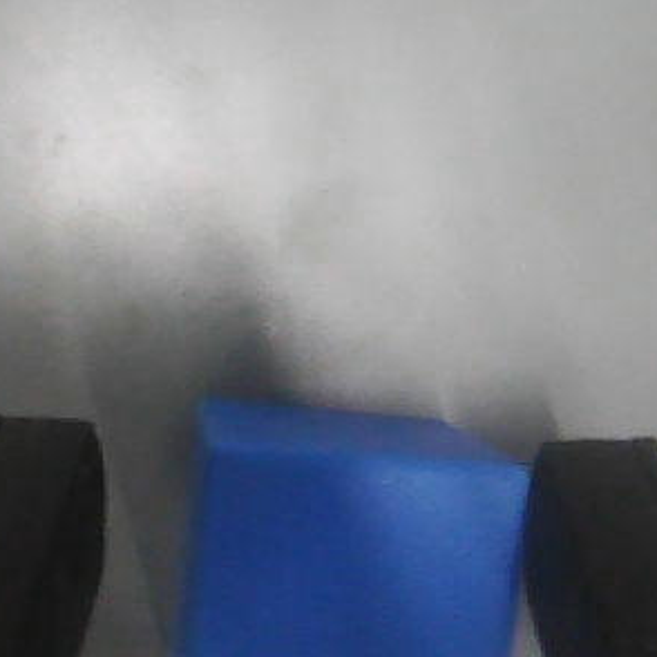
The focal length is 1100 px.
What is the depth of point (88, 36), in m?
0.15
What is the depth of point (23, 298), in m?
0.15
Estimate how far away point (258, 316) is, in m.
0.15
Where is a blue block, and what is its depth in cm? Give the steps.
Pixel: (351, 595)
Opposite edges: (186, 591), (513, 620)
Span in pixels = √((513 − 186)² + (620 − 591)²) = 328 px
Physical span ≈ 3.4 cm
Depth = focal length × physical span ÷ span in pixels = 1100 × 3.4 ÷ 328 = 11.4 cm
